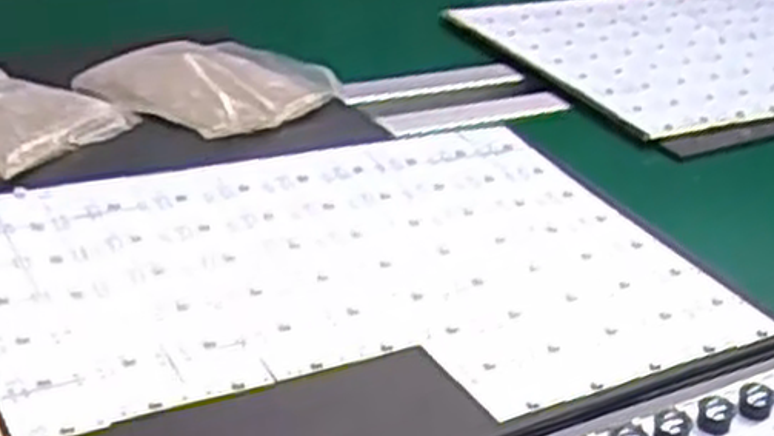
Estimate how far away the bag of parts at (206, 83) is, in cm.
98.2
